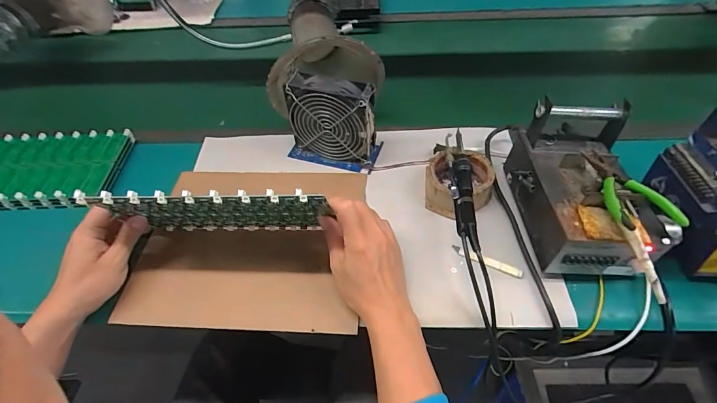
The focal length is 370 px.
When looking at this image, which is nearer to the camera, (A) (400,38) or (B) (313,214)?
(B) (313,214)

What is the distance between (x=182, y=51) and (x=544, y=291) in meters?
0.894

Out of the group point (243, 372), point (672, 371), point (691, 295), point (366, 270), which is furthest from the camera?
point (672, 371)

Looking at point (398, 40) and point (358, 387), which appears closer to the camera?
point (358, 387)

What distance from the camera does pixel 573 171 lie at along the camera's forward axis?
428 millimetres

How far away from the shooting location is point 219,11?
936 mm

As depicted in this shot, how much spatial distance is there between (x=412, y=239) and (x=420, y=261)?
0.118ft

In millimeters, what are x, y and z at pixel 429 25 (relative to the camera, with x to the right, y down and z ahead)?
(159, -396, 820)

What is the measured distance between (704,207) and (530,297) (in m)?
0.205

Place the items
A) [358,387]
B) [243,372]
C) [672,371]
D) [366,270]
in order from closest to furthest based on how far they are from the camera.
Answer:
[366,270]
[358,387]
[243,372]
[672,371]

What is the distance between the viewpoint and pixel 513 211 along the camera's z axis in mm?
477

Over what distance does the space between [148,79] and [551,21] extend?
0.896 meters

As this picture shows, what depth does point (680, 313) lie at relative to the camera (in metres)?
0.401

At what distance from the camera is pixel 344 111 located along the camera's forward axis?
481mm

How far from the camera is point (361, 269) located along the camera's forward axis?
36.7 cm

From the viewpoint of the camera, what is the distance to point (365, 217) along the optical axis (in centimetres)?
40.5

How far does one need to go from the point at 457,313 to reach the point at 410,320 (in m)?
0.069

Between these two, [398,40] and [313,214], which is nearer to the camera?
[313,214]

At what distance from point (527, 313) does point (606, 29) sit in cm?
73.8

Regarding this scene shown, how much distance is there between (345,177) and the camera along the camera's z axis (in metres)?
0.542

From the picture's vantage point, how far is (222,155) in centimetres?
59.7

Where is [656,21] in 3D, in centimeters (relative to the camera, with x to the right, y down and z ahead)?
(68.6, -41.6, 84.1)

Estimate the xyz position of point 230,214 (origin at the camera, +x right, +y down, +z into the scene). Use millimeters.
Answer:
(-144, 15, 411)
